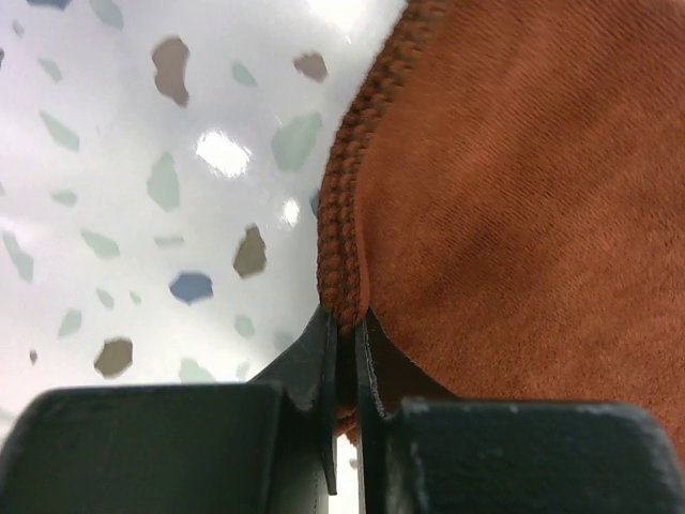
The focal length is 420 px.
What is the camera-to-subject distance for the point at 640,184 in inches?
4.99

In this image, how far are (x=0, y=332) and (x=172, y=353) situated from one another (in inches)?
2.62

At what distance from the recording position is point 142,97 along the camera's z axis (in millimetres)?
131

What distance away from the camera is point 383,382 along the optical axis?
82 mm

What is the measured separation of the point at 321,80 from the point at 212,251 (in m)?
0.07

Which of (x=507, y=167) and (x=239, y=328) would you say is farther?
(x=239, y=328)

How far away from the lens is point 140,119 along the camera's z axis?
134mm

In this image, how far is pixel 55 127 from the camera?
13.5 cm

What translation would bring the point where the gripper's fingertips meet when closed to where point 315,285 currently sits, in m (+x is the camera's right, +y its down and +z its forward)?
(-0.011, -0.010, 0.002)

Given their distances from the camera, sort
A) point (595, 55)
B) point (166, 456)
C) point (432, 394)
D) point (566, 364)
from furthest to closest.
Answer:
point (566, 364), point (595, 55), point (432, 394), point (166, 456)

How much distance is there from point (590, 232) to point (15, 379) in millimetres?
220

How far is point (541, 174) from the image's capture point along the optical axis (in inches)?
5.04

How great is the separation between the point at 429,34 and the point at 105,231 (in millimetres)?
124

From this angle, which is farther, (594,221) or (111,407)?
(594,221)

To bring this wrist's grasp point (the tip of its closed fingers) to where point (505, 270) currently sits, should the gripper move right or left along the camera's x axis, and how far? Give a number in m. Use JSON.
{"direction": "right", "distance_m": 0.052}

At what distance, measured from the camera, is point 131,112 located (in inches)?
5.24

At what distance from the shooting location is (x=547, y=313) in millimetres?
141

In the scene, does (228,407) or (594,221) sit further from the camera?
(594,221)

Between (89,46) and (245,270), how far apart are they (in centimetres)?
8.4

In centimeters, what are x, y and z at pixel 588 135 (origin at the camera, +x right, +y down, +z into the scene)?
(7.1, -3.8, 12.4)

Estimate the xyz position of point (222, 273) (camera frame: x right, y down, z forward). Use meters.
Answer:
(-0.046, 0.004, 0.151)

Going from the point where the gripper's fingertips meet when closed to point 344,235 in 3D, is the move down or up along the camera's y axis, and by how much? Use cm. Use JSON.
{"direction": "up", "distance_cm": 2.6}

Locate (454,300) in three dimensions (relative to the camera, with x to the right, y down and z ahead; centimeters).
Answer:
(3.5, 1.2, 14.2)

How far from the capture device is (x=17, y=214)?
0.474 ft

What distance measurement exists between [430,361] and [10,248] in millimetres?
155

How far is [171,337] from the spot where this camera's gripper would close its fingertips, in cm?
6.8

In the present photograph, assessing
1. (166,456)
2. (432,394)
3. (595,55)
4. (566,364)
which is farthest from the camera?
(566,364)
